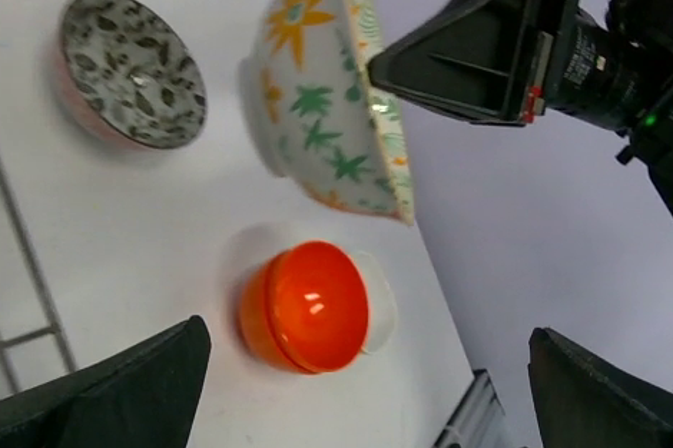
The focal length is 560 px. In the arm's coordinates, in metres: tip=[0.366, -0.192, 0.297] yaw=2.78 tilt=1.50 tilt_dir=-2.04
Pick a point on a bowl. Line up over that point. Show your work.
Bowl: pixel (128, 83)
Where the gripper would land: left of the image
Gap right in the image ≈ 0.018 m
Gap up in the image ≈ 0.294 m
Image right, in the arm's axes = (cos(yaw), sin(yaw)) = (cos(2.78), sin(2.78)) = (-0.935, 0.354)
Image up, in the arm's axes = (-sin(yaw), cos(yaw)) = (-0.354, -0.935)
Move = gap right * image right + gap up * image up = 0.018 * (-0.935, 0.354) + 0.294 * (-0.354, -0.935) = (-0.121, -0.269) m
New position = tip + move = (0.366, -0.192) + (-0.121, -0.269) = (0.245, -0.461) m
Length of the move = sqrt((-0.121)^2 + (-0.269)^2) = 0.295 m
Lined up to begin with (within 0.02 m)? 0.295 >= 0.02, so no
